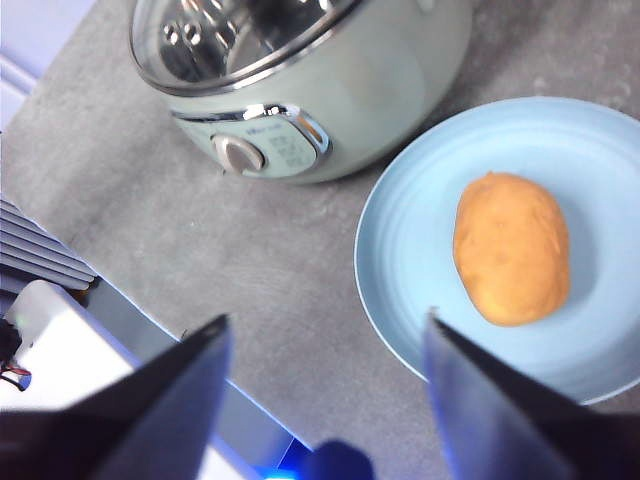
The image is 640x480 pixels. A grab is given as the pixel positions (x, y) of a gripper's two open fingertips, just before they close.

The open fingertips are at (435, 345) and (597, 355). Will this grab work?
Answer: No

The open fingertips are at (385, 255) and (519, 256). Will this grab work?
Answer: No

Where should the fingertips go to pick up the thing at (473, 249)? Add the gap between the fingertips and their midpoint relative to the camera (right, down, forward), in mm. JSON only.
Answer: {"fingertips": [[440, 251], [592, 249]], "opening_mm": 82, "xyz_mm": [107, 7, 265]}

